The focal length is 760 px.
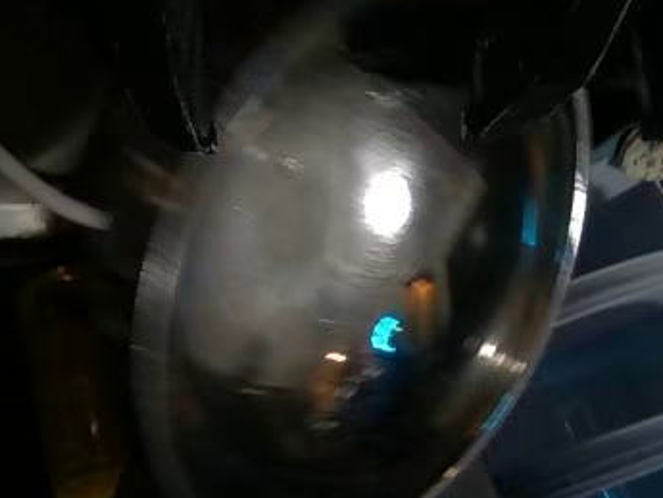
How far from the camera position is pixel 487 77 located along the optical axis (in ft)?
0.339

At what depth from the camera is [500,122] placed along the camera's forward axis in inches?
4.21

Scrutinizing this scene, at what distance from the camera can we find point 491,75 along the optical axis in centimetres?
10.2

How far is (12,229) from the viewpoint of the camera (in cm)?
45.3

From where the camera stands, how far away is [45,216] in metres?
0.459
